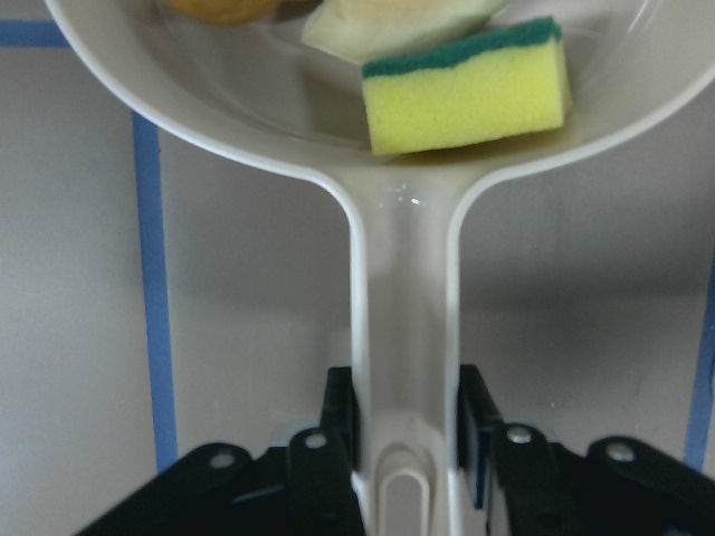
the sponge at pixel (464, 95) depth estimate: 15 centimeters
the spot at (110, 25) depth (from camera): 15 centimeters
the spot at (660, 463) distance from lens: 10 centimeters
range to the spot at (101, 31): 15 centimeters
